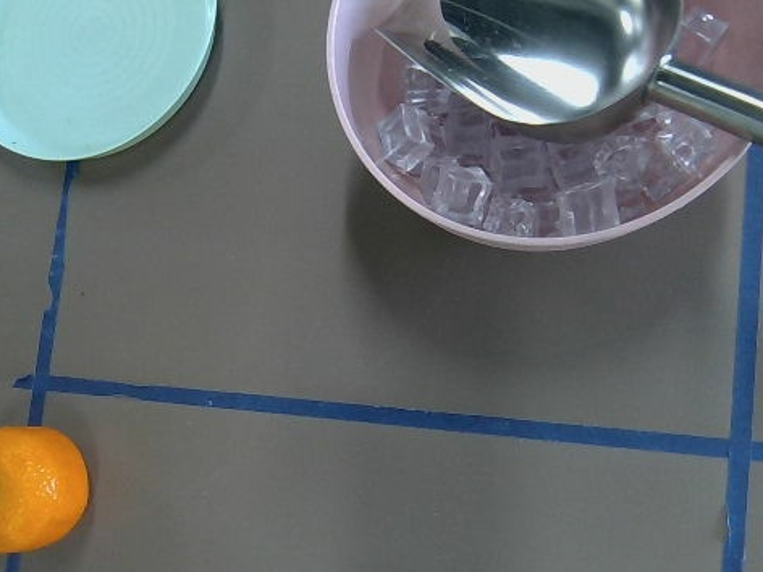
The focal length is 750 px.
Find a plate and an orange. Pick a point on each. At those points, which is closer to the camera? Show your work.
Plate: at (70, 63), depth: about 48.2 cm
Orange: at (20, 483), depth: about 40.3 cm
Comparison: 40.3 < 48.2
Closer to the camera: orange
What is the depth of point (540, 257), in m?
0.41
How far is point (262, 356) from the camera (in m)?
0.44
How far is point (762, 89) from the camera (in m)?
0.33
